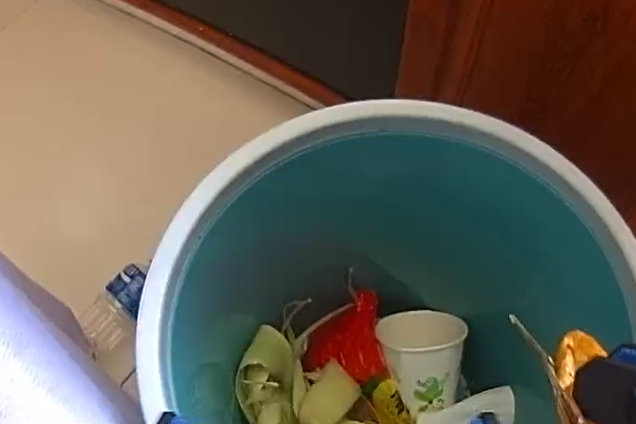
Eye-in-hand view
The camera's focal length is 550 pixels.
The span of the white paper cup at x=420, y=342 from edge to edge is 0.05 metres.
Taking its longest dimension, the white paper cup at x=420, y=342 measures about 0.08 metres.
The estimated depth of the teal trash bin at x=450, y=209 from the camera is 0.31 metres.
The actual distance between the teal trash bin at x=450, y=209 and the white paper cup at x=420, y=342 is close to 0.11 metres.
